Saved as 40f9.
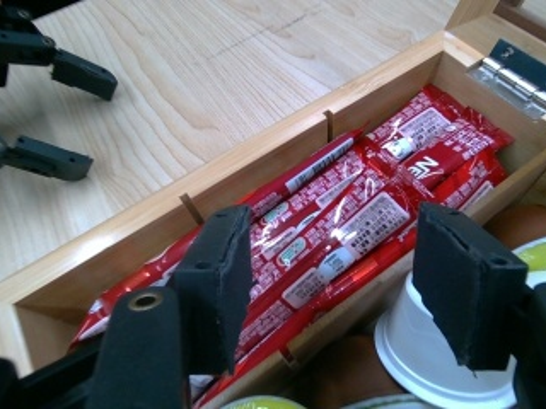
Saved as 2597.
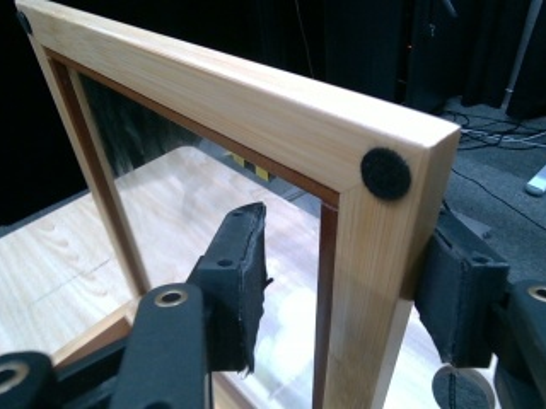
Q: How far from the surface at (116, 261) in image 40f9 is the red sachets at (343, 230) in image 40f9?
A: Approx. 8.8 cm
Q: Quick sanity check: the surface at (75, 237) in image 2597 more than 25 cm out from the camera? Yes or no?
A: Yes
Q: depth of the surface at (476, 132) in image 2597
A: Approx. 171.4 cm
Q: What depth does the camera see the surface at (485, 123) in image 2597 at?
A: Approx. 176.1 cm
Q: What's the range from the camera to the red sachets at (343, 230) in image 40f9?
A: Approx. 13.9 cm
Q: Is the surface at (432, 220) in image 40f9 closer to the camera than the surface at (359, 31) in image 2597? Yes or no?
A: Yes
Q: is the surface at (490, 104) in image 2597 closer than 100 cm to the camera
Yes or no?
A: No
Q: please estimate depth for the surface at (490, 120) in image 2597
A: Approx. 178.1 cm
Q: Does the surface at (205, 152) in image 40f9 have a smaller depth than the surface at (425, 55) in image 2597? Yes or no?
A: Yes
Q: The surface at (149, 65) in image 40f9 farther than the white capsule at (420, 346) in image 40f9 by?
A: Approx. 18.6 cm
